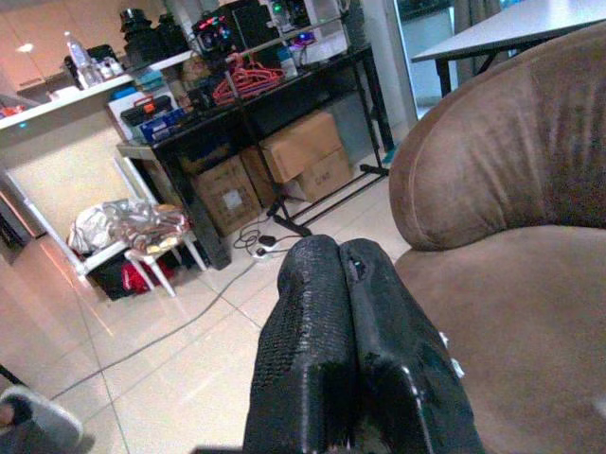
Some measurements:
> Give me the depth of the surface at (573, 144).
75.3 centimetres
> Camera-wise, the surface at (292, 317) or the surface at (561, 270), which is closer?
the surface at (292, 317)
> How far into the scene is the surface at (375, 316), counting from the camera?
6.4 centimetres
> How much more distant than the surface at (528, 427) is the surface at (586, 220)?
27.9 centimetres
> What's the 3D distance the surface at (344, 434) to the surface at (573, 144)?
88.6 centimetres
> The surface at (344, 434) is how far from the camera?
6.2 centimetres
